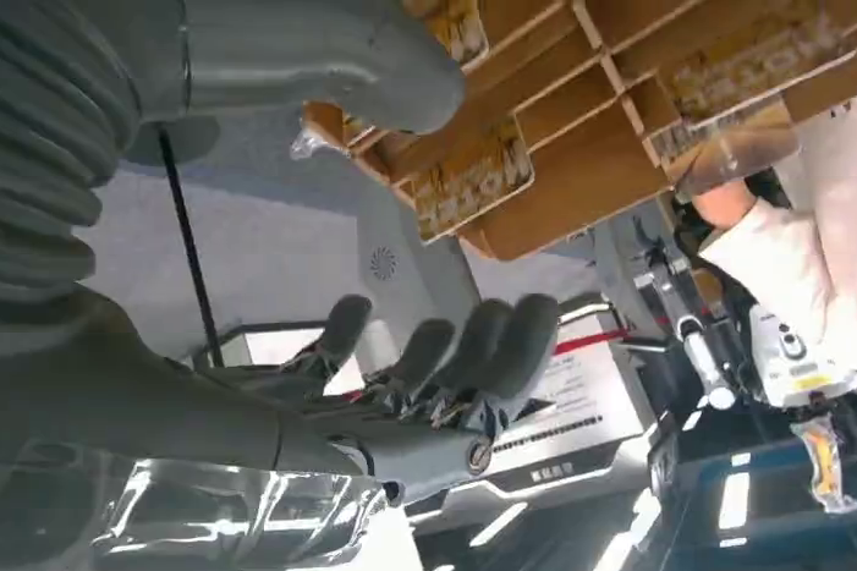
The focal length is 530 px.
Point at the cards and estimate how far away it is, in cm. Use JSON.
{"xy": [466, 186], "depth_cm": 22.0}
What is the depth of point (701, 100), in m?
0.19
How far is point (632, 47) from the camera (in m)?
0.21
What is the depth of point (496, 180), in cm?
21.1
